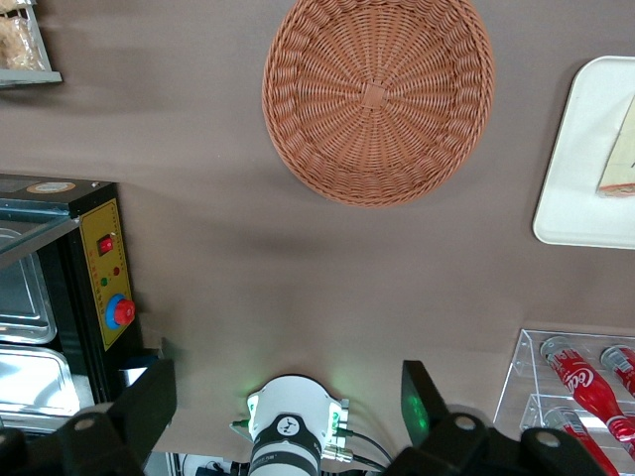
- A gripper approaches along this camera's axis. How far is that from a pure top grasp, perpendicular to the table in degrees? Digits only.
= 23
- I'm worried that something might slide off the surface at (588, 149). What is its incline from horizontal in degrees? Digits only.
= 1
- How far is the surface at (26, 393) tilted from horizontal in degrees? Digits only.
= 2
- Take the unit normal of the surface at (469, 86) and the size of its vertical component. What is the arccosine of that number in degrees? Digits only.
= 61
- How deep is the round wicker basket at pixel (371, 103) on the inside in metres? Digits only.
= 0.046
